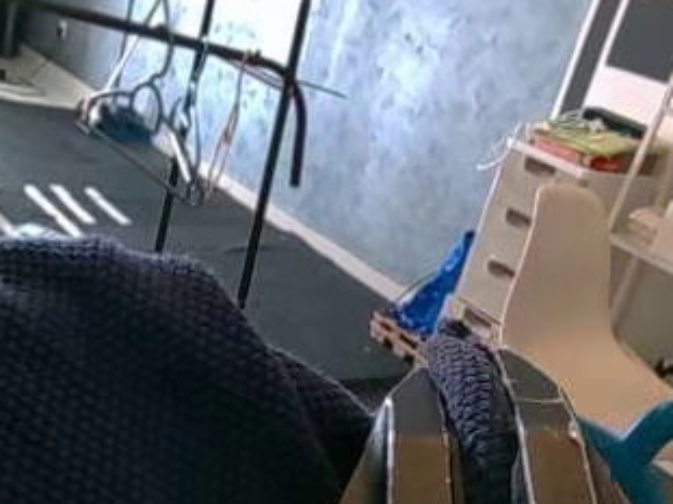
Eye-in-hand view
Estimate depth: point <102, 379>.
Maybe 10.1 cm.

Estimate depth: point <249, 386>.
Maybe 10.8 cm.

Estimate depth: point <507, 435>.
Maybe 8.2 cm.

Estimate depth: point <156, 375>.
Maybe 10.5 cm.

